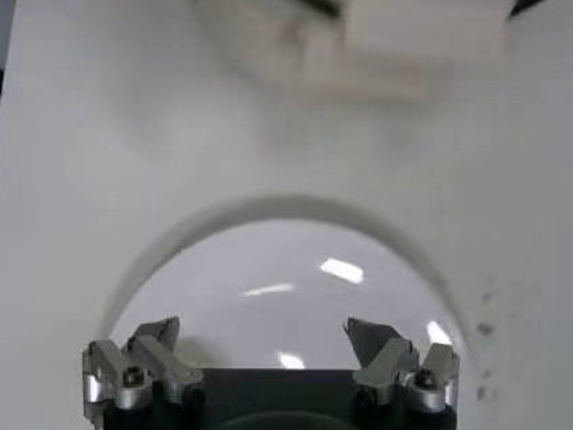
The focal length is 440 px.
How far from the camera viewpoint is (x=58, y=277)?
349 mm

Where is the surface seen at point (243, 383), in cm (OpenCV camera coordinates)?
(-1.6, 6.0, 15.5)

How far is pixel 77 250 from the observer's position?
1.161 ft

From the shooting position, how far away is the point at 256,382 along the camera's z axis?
0.511 feet

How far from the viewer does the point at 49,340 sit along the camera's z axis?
0.343 metres

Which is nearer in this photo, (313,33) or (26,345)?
(313,33)

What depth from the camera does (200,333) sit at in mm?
362

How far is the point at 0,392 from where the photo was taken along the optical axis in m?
0.332

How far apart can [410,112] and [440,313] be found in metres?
0.182

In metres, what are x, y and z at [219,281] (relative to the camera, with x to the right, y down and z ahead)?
(-0.057, 0.055, 0.362)

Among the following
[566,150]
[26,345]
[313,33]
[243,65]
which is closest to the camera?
[313,33]

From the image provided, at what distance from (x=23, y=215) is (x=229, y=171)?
17.7 centimetres

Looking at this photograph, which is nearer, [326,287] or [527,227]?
[326,287]

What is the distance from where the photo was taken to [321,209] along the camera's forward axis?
15.63 inches

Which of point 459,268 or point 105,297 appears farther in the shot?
point 459,268

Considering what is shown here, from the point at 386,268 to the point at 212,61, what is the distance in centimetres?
23.6

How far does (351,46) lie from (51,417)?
13.89 inches

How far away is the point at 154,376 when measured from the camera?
0.151 metres

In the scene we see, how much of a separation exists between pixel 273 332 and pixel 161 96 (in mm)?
226

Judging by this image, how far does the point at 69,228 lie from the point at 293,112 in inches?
8.61

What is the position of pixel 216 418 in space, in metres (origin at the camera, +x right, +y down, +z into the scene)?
(-0.022, 0.064, 0.136)

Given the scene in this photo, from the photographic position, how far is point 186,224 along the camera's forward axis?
1.224 feet

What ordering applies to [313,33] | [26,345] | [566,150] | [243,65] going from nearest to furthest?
[313,33] → [26,345] → [243,65] → [566,150]
